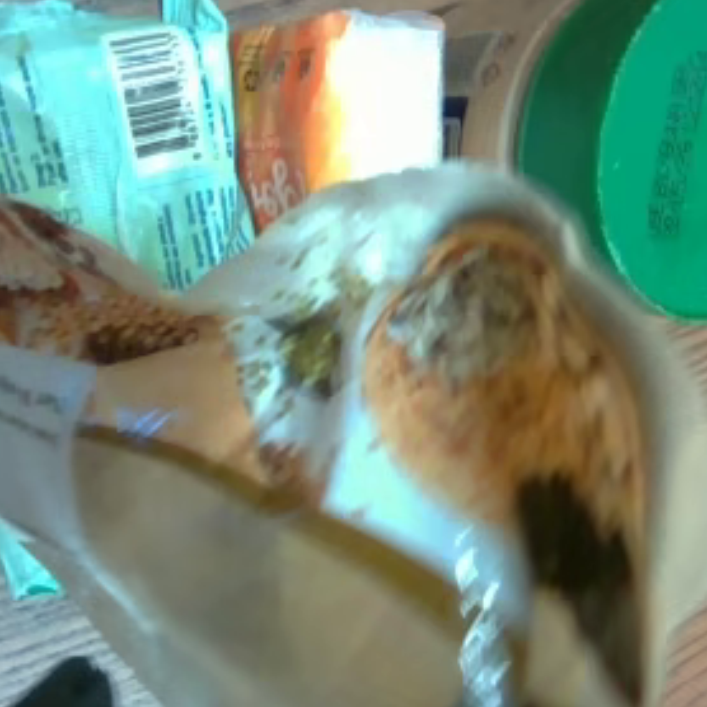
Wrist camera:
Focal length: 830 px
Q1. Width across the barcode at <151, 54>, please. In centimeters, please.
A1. Looks like 1.4 cm.

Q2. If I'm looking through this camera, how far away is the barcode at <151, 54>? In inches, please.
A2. About 6.1 in from the camera.

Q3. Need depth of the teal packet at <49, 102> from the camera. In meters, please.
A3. Looks like 0.147 m.

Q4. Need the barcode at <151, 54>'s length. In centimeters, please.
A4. About 2.4 cm.

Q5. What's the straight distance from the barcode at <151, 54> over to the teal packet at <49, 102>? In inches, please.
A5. roughly 0.9 in

